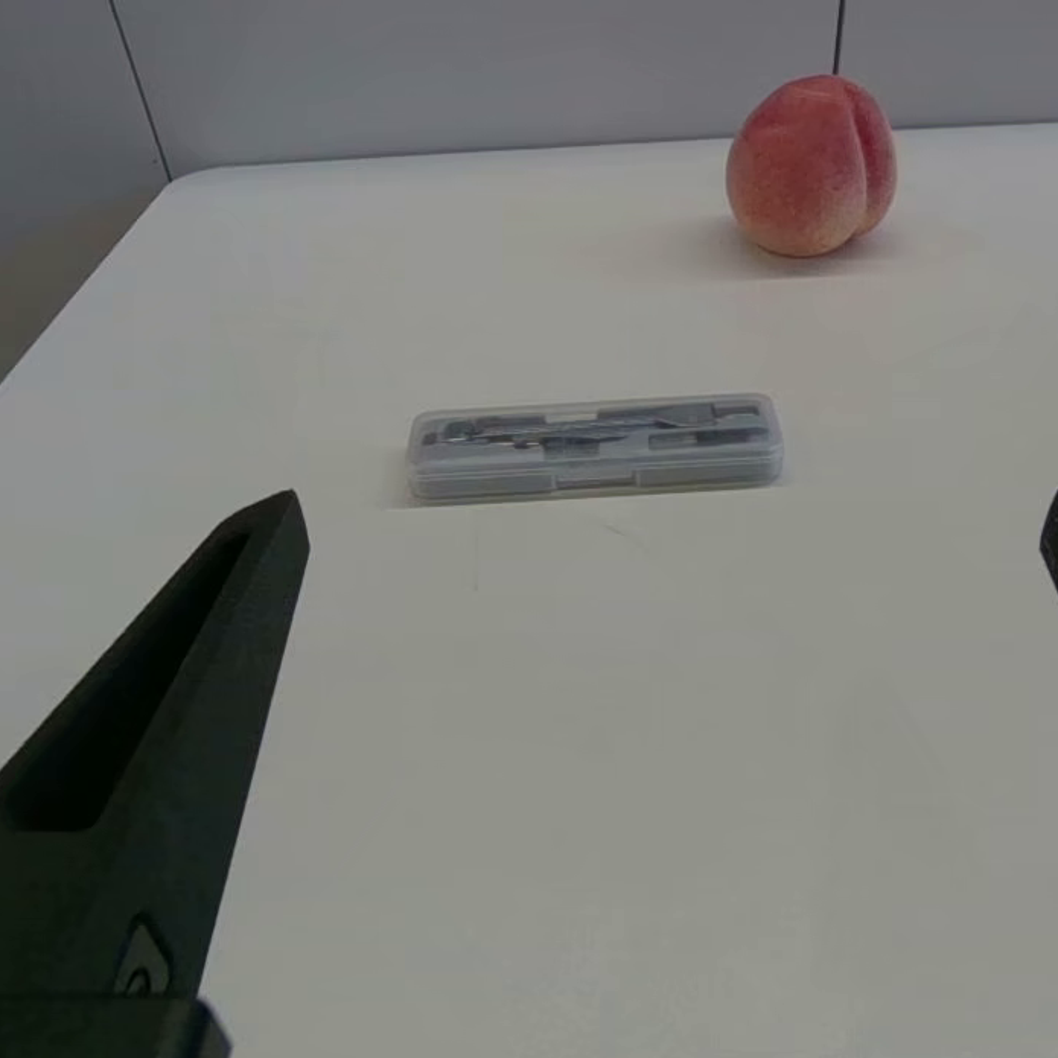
Width-wise, the peach comes in at 0.073 metres.
